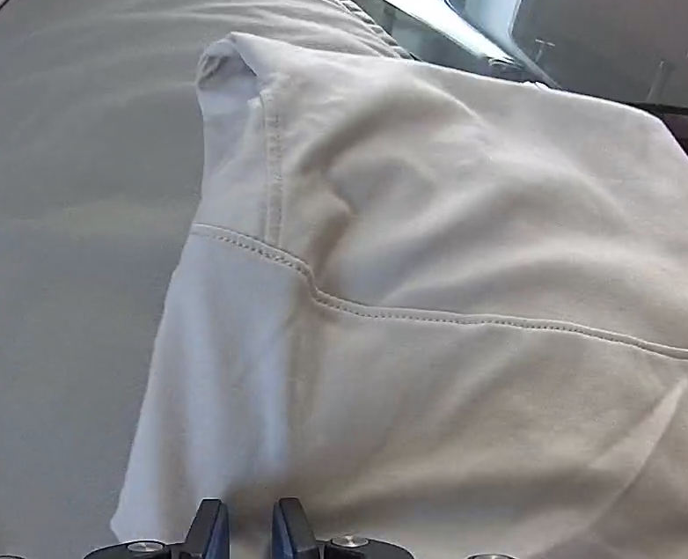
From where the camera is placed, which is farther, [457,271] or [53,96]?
[53,96]

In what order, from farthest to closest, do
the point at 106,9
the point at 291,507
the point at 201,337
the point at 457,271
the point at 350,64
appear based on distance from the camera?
the point at 106,9
the point at 350,64
the point at 457,271
the point at 201,337
the point at 291,507

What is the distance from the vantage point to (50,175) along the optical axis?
293 mm

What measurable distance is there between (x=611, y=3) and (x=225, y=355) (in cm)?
126.1

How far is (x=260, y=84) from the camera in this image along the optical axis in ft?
0.731

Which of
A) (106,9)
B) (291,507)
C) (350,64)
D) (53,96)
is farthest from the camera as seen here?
(106,9)

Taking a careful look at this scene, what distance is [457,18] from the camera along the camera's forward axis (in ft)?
2.201

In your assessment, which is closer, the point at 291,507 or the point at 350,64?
the point at 291,507

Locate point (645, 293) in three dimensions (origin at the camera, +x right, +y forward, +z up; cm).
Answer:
(9.8, 19.6, -0.2)

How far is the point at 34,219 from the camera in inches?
10.86

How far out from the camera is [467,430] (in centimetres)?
16.1

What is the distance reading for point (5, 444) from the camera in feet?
0.689

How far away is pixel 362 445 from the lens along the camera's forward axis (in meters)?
0.157

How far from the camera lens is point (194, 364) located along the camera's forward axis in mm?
161

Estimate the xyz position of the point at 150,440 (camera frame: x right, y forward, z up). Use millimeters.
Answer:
(-49, 156, -40)

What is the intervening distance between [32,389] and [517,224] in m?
0.183

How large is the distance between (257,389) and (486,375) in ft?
0.196

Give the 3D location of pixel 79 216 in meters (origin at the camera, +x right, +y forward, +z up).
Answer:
(-0.115, 0.271, 0.030)

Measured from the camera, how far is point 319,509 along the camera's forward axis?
15.0 cm

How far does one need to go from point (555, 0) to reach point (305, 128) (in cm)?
87.4

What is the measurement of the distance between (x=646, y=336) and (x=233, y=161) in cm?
13.8

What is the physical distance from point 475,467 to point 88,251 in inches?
7.17

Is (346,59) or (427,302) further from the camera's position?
(346,59)
